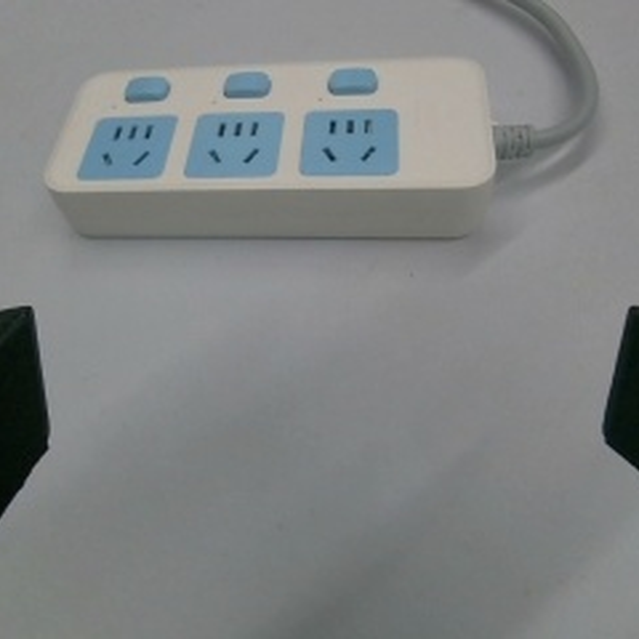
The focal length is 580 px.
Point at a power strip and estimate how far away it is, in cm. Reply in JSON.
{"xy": [278, 147], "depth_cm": 21.1}
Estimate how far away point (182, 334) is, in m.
0.210
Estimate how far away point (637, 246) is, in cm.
20.7
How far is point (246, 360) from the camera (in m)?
0.201
